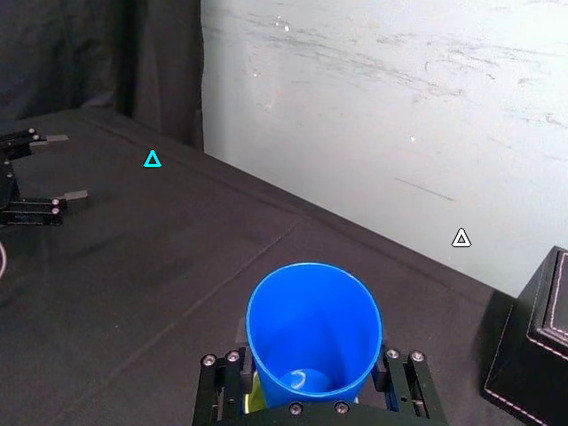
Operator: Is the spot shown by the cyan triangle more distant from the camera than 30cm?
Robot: yes
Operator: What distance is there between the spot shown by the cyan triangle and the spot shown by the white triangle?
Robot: It's about 58.0cm.
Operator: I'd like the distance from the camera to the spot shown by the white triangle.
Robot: Approximately 66.4cm.
